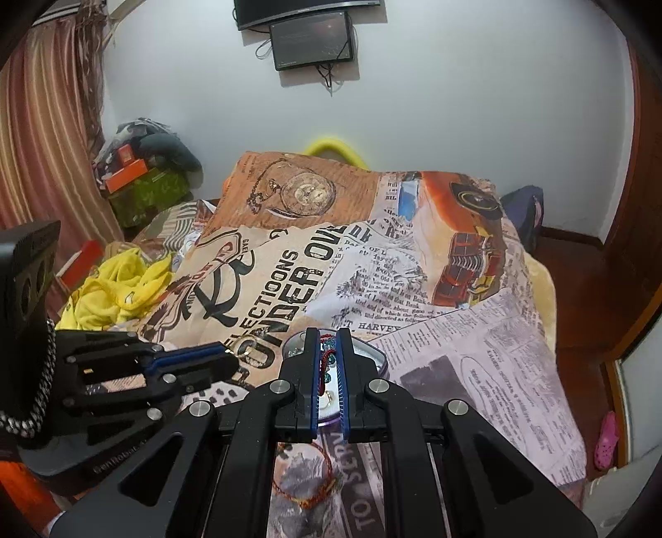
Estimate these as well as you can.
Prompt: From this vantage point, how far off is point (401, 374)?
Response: 8.9 inches

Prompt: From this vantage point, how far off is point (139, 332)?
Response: 12.3 inches

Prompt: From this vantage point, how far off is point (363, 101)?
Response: 41.3 inches

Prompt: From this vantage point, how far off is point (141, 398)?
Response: 3.4 inches

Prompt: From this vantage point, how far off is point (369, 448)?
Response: 6.8 inches

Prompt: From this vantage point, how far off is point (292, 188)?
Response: 22.8 inches

